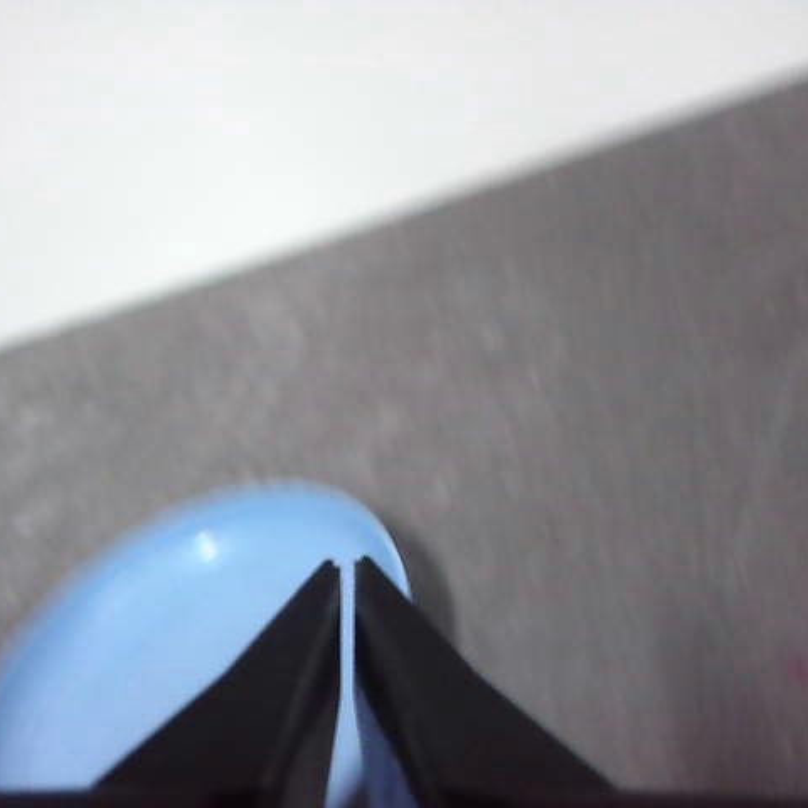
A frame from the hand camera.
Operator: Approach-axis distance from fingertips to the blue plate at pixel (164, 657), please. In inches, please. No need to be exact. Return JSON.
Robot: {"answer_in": 7}
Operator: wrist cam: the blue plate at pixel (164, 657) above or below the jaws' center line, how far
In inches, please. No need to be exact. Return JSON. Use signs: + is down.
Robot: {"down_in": 6}
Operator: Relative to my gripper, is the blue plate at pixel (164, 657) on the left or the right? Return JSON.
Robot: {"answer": "left"}
